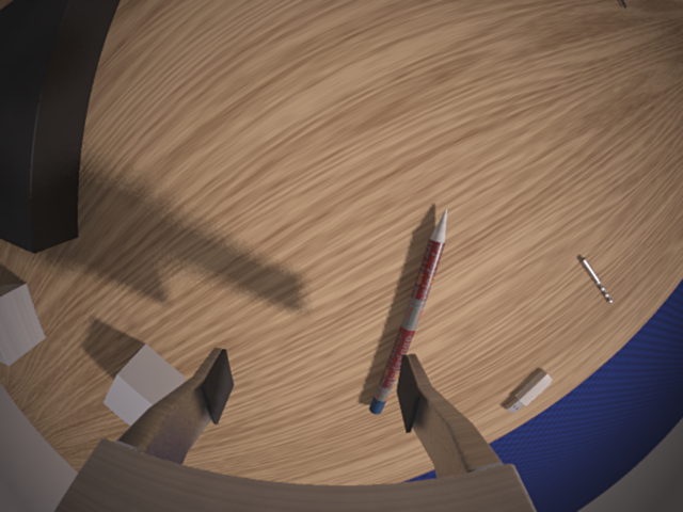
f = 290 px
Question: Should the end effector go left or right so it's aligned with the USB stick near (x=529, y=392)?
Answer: Right

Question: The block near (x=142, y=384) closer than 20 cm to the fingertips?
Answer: Yes

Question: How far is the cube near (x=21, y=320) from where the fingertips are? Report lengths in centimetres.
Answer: 27 cm

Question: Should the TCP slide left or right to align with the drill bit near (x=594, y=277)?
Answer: Right

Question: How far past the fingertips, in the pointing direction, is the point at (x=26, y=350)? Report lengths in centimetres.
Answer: 1 cm

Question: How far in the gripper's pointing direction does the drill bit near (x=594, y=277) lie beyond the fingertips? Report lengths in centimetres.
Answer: 4 cm

